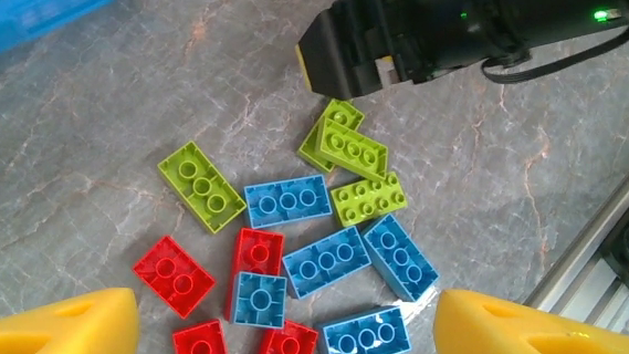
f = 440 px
Q1. Looking at this photo, which direction (right or left) should the gripper shift to line up with the blue brick at (366, 336)?
Options: right | left
A1. right

Q2. To land on the blue brick at (366, 336), should the green bricks move up or down on screen?
Options: down | up
A2. down

Q3. is the robot's hand on the left or right of the green bricks in this shot?
Options: right | left
A3. left

